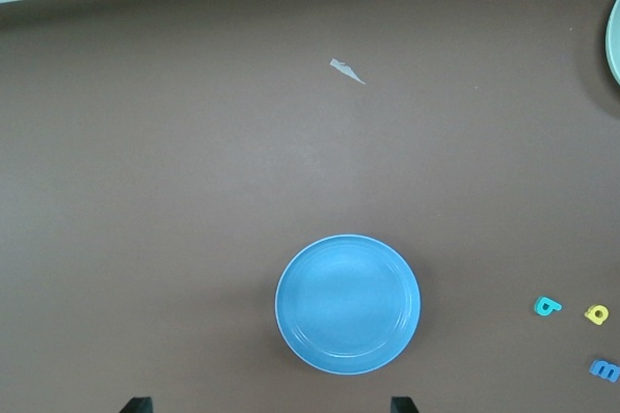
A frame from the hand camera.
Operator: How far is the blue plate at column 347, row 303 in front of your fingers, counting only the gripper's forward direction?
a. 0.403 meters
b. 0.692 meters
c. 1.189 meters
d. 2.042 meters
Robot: a. 0.403 meters
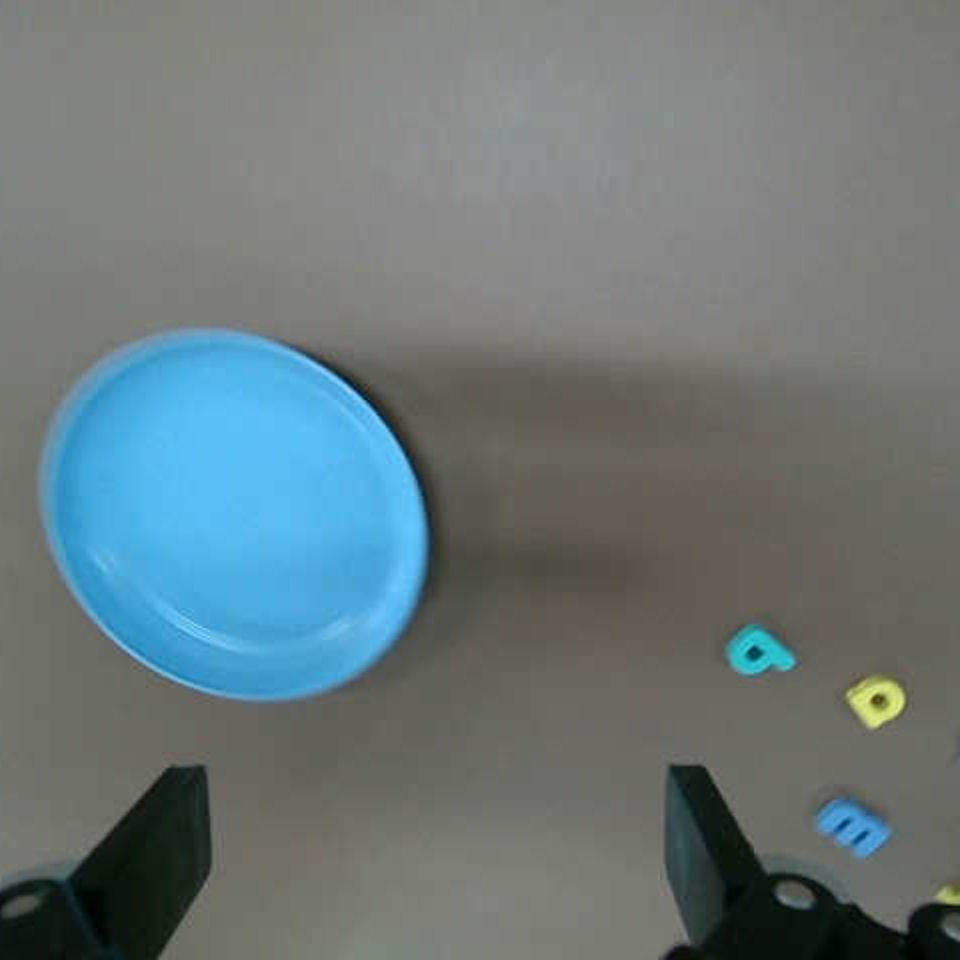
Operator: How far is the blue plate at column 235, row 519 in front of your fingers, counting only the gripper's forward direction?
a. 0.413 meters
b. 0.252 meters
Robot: b. 0.252 meters
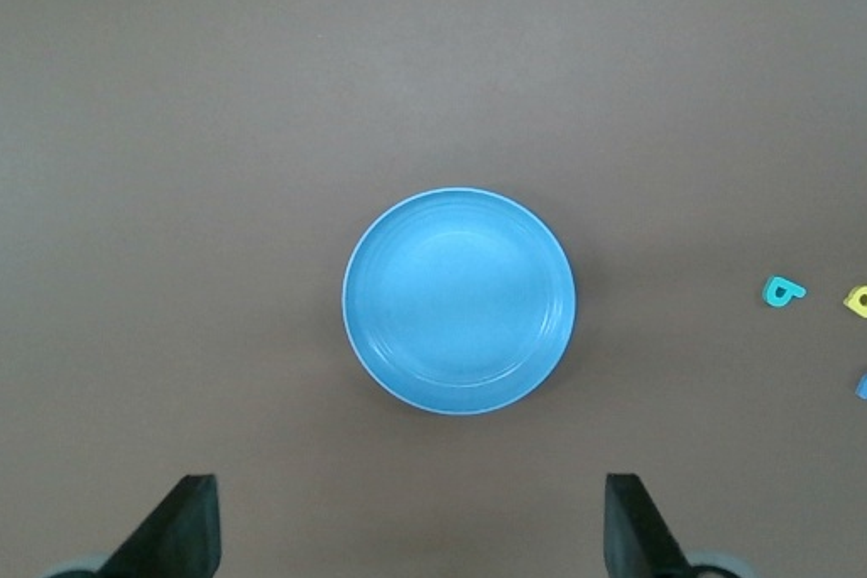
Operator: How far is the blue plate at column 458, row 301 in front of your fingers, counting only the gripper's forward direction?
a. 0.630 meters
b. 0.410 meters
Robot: b. 0.410 meters
